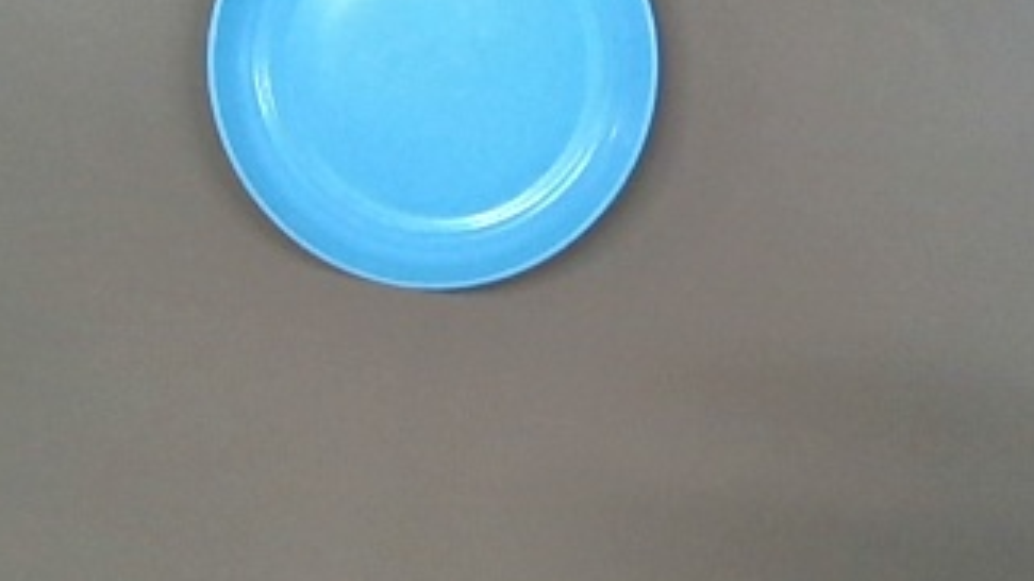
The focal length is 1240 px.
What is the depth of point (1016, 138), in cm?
57.0
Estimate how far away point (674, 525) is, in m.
0.596
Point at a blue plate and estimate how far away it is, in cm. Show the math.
Location: (432, 30)
Edge pixels: (209, 63), (655, 63)
Apparent span = 655 - 209 = 446 px
Real span: about 19.9 cm
Distance = focal length * real span / apparent span = 1240 * 19.9 / 446 = 55.3 cm
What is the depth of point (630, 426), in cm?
59.0
